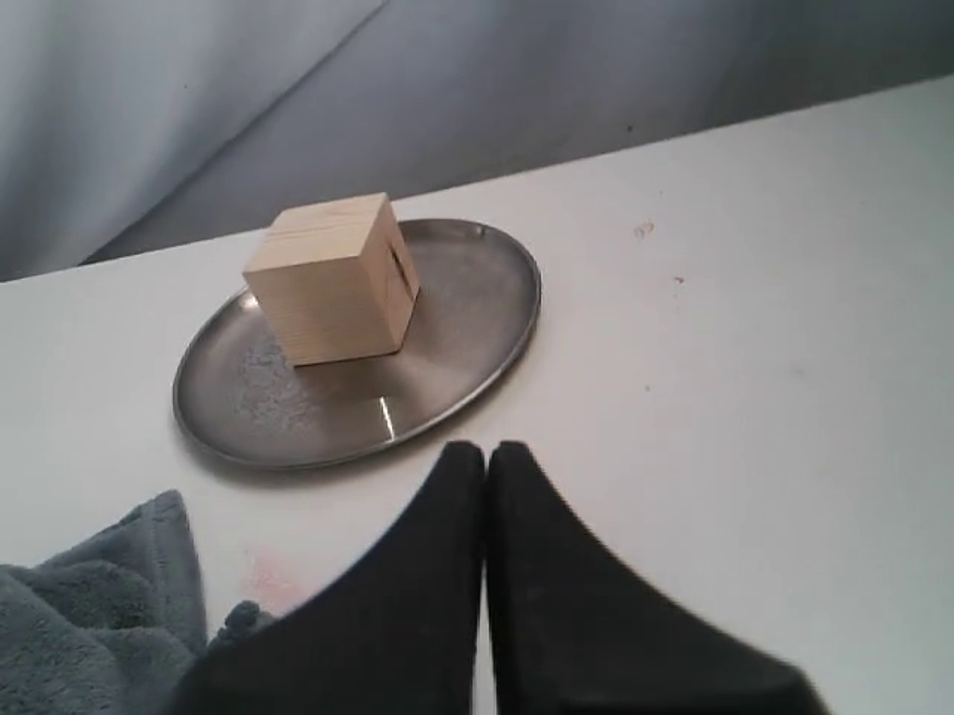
Query: pos of the faint pink stain relative to cam, x right, y down, z forward, in cm
Result: (-10.3, 12.4, 37.5)
